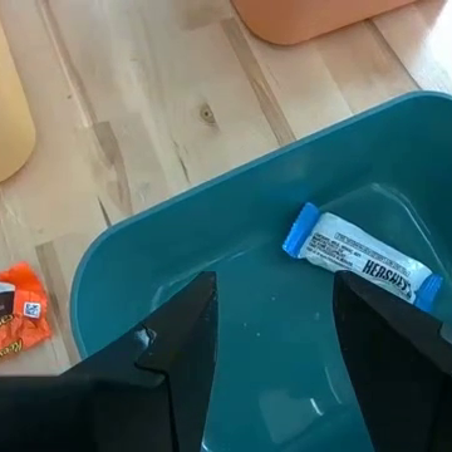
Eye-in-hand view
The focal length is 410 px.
Prompt: left shift needed to align gripper with the teal basket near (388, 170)? Yes or no?
Response: No.

Prompt: What forward advance puts the fingertips level with the teal basket (mm)? Digits only.
Response: 142

